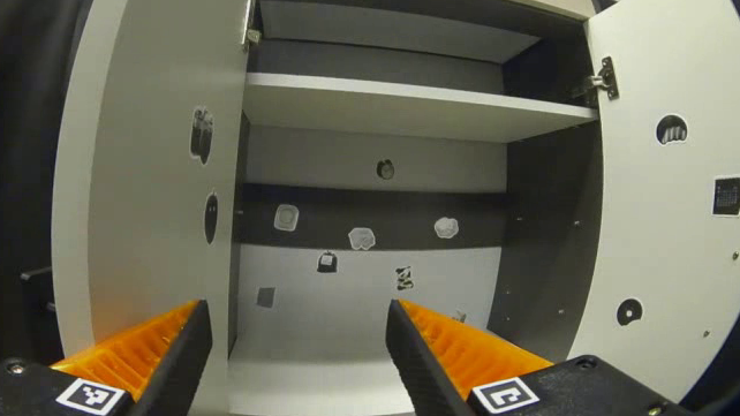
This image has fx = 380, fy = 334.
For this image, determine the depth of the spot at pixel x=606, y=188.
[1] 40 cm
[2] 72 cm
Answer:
1
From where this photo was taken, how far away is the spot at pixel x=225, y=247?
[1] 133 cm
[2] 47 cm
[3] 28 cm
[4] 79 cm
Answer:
3
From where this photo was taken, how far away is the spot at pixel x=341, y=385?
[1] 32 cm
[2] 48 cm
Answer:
2
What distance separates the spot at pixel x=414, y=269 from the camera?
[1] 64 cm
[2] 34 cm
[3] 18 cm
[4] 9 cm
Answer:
1
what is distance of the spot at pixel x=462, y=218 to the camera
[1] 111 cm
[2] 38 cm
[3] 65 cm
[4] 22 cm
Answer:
3
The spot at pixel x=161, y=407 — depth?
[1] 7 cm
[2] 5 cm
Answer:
1
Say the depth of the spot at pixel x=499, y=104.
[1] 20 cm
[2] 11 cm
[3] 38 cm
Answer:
3
